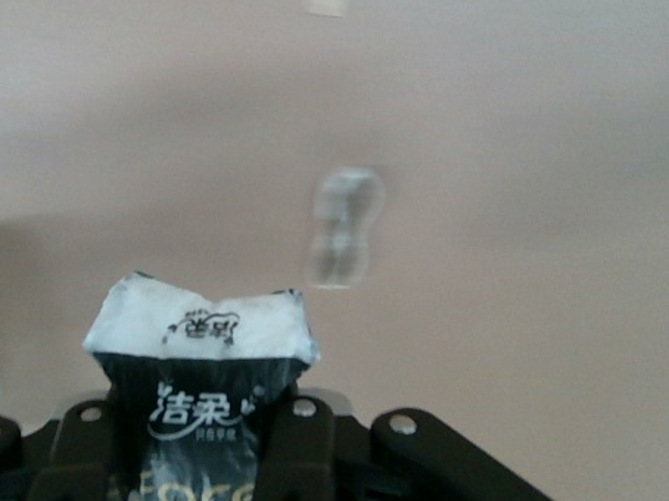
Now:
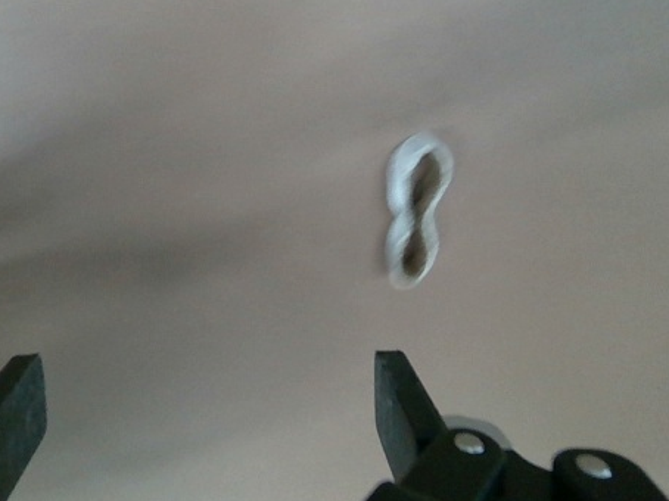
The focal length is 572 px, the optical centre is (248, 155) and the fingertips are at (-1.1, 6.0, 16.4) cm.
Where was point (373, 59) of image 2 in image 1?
[326, 101]
